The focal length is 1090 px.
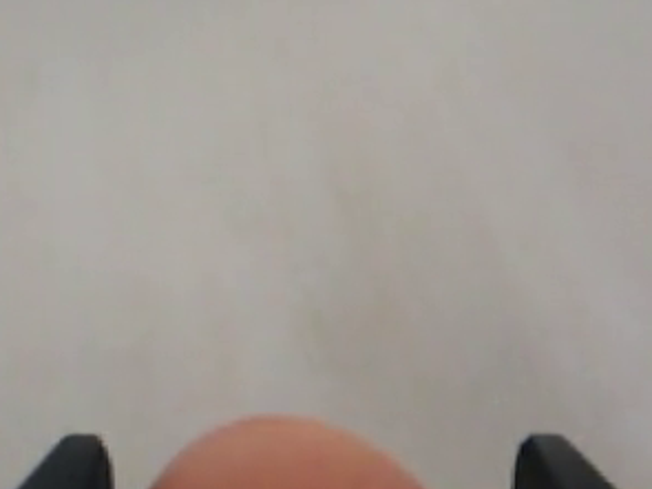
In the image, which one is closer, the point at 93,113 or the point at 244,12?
the point at 93,113

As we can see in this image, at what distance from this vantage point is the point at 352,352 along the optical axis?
1.280 ft

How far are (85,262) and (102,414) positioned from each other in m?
0.073

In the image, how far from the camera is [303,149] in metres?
0.471

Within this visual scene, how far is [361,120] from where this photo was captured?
1.606ft

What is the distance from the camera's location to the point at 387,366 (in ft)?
1.270

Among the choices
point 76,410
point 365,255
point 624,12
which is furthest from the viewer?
point 624,12

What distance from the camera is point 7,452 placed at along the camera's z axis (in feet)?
1.152

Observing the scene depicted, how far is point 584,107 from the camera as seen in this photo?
0.507 m

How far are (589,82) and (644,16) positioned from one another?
7.5 cm

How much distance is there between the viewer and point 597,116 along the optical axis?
0.502 metres

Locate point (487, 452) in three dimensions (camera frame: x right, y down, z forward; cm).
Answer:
(5.3, 6.9, 36.3)

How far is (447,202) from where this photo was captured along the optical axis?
0.452 m

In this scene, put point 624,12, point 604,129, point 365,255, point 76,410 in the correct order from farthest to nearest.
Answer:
1. point 624,12
2. point 604,129
3. point 365,255
4. point 76,410

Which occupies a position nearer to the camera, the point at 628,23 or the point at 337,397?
the point at 337,397

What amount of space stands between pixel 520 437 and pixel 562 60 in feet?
0.758

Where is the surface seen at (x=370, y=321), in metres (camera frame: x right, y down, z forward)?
(0.016, 0.028, 0.401)

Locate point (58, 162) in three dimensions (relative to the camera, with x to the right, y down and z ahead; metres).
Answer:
(-0.112, -0.034, 0.455)

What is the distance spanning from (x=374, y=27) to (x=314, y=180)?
12.4cm

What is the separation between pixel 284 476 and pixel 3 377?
0.278 metres

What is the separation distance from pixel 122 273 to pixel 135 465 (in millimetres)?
87

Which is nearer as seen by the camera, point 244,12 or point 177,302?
point 177,302

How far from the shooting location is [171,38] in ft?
1.727
